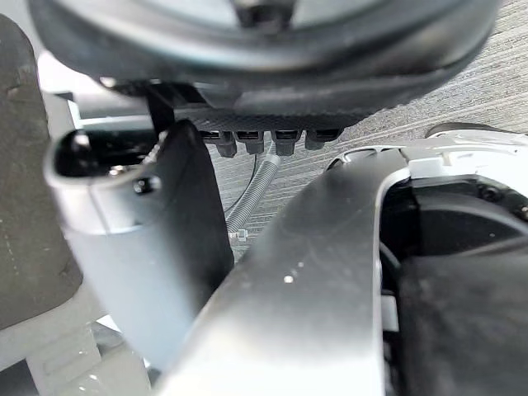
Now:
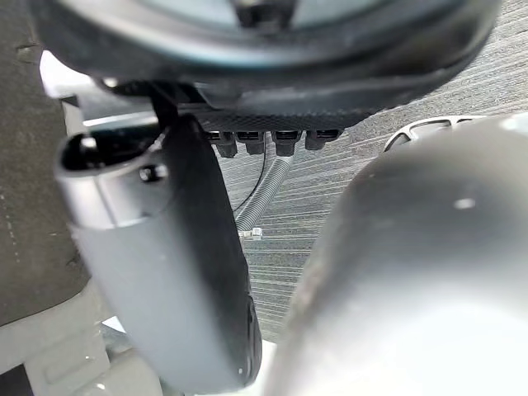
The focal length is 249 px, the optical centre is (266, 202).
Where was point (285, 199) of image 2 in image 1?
[276, 197]
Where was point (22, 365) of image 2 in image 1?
[24, 360]
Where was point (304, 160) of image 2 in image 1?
[293, 160]
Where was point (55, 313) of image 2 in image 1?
[51, 316]
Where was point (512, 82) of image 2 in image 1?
[489, 83]
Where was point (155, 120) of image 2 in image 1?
moved
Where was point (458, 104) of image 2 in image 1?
[437, 105]
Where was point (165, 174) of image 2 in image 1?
moved
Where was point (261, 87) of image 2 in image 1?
on the gripper
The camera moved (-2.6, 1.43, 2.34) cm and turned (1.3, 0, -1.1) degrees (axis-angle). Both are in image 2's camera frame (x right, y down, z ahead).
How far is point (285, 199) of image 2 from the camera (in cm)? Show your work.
Match in image 1: (276, 197)
Lens distortion: small
Corrected for the turn = (276, 197) rotated by (-1.3, 0, 1.1) degrees = (276, 203)
Parallax in x = 276 - 285 = -9 px, too small to triangulate
Depth ≈ 78.9 cm
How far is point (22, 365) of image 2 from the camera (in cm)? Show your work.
Match in image 1: (24, 360)
Lens distortion: small
Corrected for the turn = (24, 360) rotated by (-1.3, 0, 1.1) degrees = (17, 363)
Parallax in x = 17 - 22 = -5 px, too small to triangulate
Depth ≈ 12.9 cm
